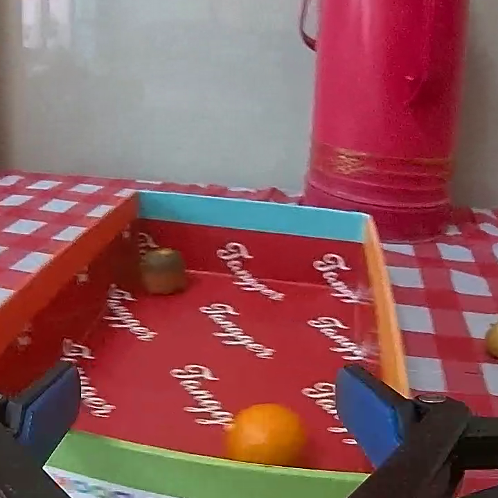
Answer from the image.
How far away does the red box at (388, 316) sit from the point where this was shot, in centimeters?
21 centimeters
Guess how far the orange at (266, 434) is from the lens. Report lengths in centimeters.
19 centimeters
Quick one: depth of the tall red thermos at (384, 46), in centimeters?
38 centimeters
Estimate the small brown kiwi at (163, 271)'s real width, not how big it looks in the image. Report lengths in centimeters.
3 centimeters
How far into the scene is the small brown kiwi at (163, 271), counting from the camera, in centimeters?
33 centimeters
